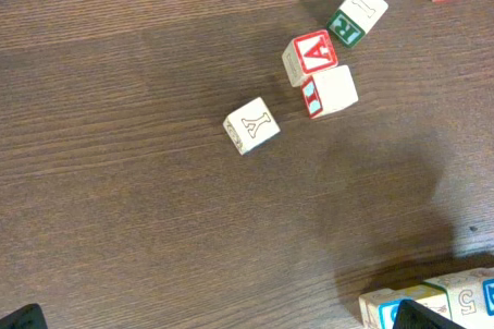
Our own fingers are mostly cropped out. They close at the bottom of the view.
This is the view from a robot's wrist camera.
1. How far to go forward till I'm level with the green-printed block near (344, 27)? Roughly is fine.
About 0.25 m along the axis.
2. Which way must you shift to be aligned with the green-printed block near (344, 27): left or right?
Should be right.
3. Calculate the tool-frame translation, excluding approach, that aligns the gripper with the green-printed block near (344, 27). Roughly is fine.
Move 0.10 m to the right and 0.07 m up.
